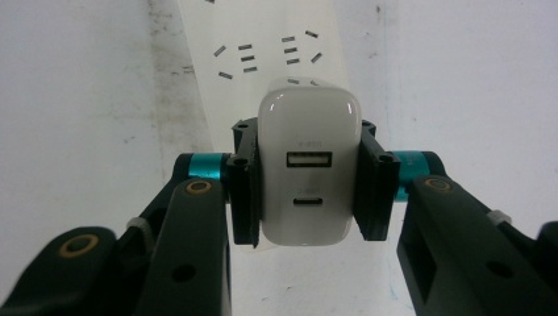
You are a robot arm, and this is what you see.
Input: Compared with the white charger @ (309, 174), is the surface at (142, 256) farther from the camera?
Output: no
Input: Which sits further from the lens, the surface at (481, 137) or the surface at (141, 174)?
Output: the surface at (481, 137)
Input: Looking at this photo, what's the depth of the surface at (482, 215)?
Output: 6.2 centimetres
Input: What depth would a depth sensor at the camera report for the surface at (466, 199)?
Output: 6.7 centimetres
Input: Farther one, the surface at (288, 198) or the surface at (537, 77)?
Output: the surface at (537, 77)
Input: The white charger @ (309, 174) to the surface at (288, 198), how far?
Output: 1.1 centimetres
